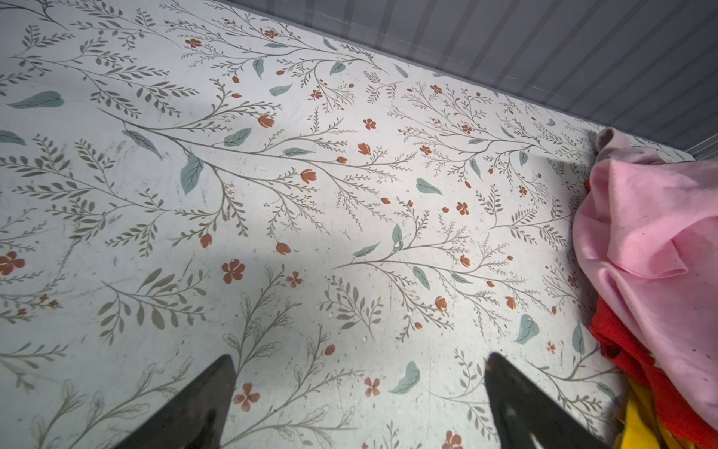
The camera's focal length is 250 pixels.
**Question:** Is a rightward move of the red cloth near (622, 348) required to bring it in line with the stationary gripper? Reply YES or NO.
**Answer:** NO

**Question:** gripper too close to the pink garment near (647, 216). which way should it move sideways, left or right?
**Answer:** left

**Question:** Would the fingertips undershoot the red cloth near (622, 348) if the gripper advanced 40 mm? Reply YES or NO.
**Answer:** YES

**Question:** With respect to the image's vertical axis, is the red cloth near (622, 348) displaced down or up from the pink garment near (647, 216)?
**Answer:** down

